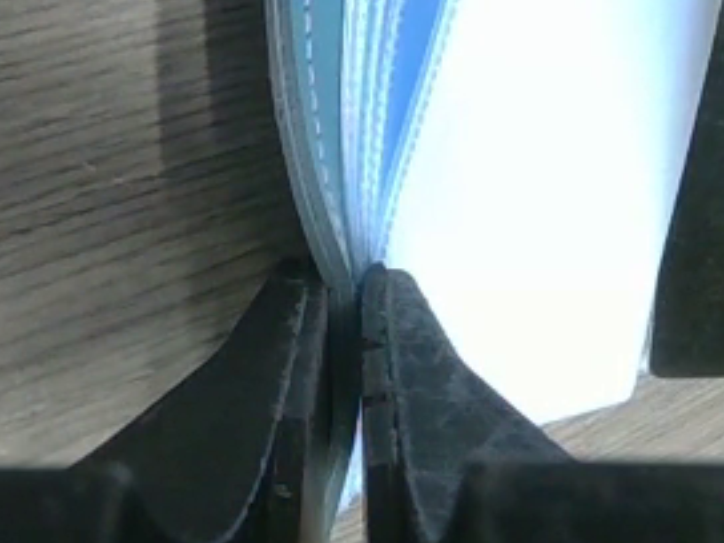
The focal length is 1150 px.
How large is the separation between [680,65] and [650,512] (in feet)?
0.468

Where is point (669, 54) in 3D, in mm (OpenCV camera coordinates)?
(44, -31, 164)

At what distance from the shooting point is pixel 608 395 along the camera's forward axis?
195 mm

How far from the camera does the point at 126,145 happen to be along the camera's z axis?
0.441 ft

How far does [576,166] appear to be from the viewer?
0.165 metres

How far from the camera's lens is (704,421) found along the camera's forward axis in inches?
9.45

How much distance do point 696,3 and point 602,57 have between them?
0.058 feet

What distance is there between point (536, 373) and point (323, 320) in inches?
2.43

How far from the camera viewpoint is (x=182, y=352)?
0.155m

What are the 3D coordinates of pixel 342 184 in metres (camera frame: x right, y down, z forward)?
(-0.002, -0.011, 0.139)

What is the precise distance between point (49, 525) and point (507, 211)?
0.128 metres

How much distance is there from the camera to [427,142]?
14.7 centimetres

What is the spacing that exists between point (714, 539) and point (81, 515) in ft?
0.067

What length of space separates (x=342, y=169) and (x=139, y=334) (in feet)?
0.115

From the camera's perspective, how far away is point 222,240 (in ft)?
0.489

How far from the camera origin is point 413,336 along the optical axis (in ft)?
0.371

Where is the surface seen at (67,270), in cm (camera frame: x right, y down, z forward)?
(-3.5, 0.0, 13.9)

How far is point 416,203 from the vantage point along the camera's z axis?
0.151 meters
